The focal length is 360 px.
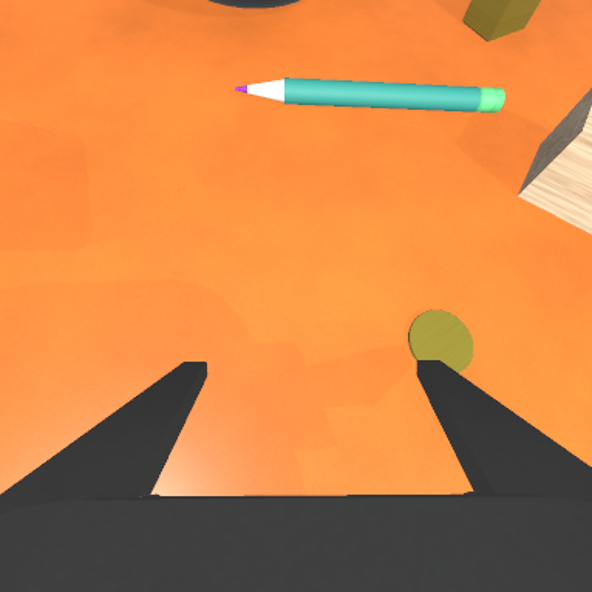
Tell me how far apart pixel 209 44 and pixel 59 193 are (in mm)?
104

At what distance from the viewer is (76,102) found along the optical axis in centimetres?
14.9

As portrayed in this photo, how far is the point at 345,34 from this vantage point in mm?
174

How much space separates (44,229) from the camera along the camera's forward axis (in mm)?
127

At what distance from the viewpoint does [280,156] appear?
143 millimetres

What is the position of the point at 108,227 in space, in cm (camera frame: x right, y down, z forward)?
(-6.6, -2.5, 12.9)

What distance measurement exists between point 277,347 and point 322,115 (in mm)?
106

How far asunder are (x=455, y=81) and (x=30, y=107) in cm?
19.7

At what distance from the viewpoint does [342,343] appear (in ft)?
0.39

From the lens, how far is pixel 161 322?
0.12 metres

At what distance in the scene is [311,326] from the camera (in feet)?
0.39

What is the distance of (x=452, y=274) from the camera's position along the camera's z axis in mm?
127

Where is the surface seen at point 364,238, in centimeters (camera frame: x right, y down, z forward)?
(2.6, -2.2, 13.1)
